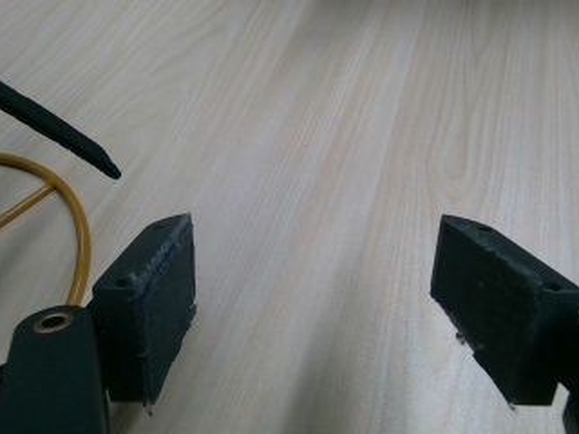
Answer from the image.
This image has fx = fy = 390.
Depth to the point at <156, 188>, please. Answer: 7.6 inches
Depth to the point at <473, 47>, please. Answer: 10.2 inches
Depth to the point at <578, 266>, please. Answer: 6.7 inches
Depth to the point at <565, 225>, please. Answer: 7.1 inches
